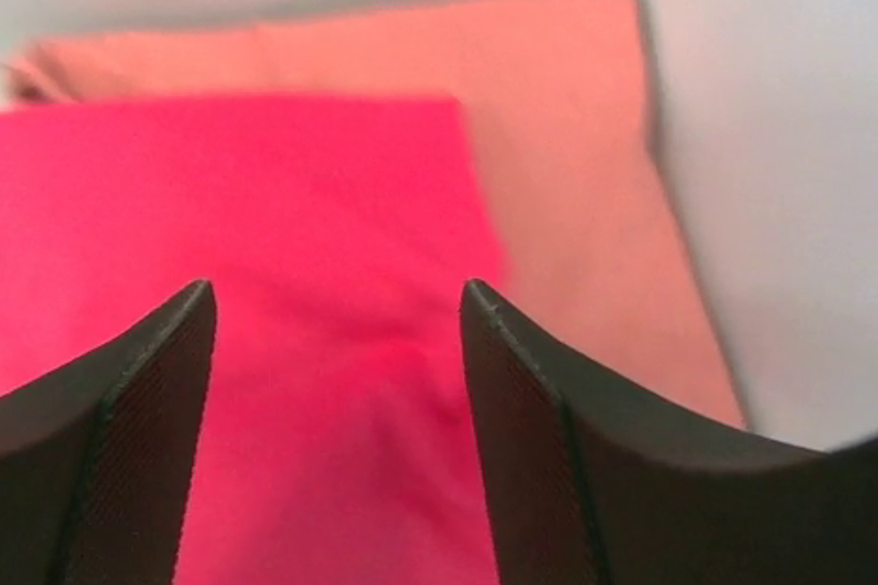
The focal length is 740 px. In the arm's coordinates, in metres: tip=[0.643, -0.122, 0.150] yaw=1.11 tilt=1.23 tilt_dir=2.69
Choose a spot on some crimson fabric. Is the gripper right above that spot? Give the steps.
Crimson fabric: at (44, 222)
Spot straight below the gripper: (348, 357)
Offset right in the picture ≈ -0.095 m
Offset up in the picture ≈ 0.040 m
Picture right, in the arm's axes = (cos(yaw), sin(yaw)) = (cos(1.11), sin(1.11)) = (0.445, 0.896)
Picture up, in the arm's axes = (-sin(yaw), cos(yaw)) = (-0.896, 0.445)
Move = offset right × picture right + offset up × picture up = -0.095 × (0.445, 0.896) + 0.040 × (-0.896, 0.445) = (-0.078, -0.067) m
Goal = tip + move = (0.643, -0.122) + (-0.078, -0.067) = (0.565, -0.189) m
Distance to move = √((-0.078)² + (-0.067)²) = 0.103 m
Lined up (within 0.02 m)? 0.103 ≥ 0.02, so no
